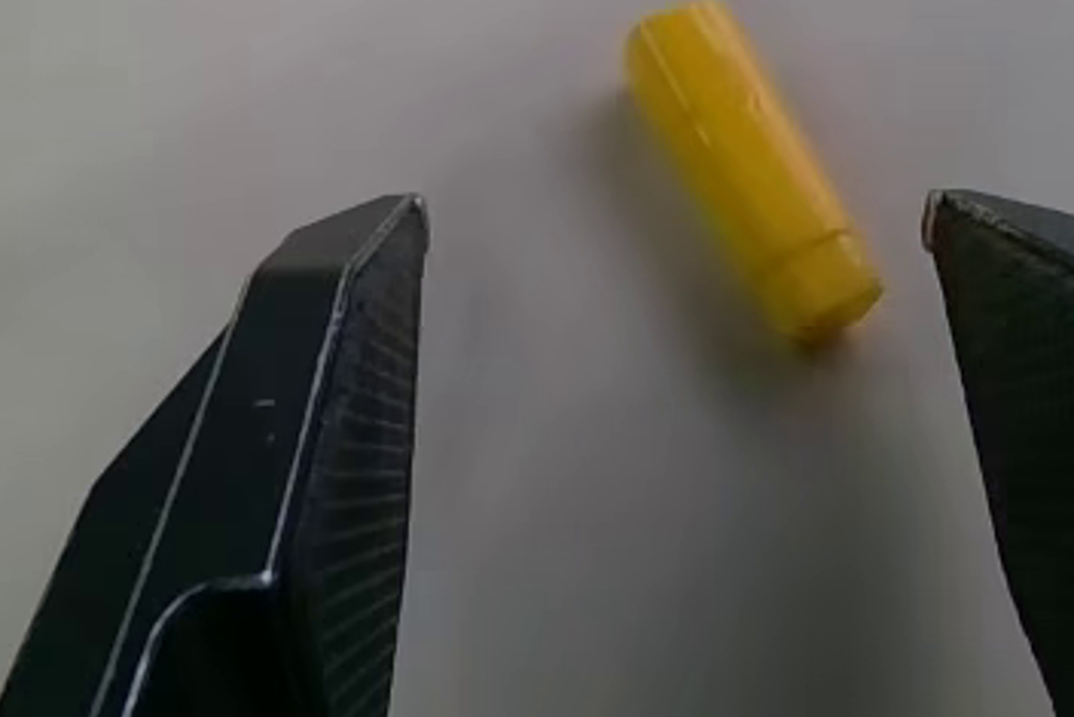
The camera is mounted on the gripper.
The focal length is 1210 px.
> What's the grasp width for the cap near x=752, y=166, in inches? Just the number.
0.5
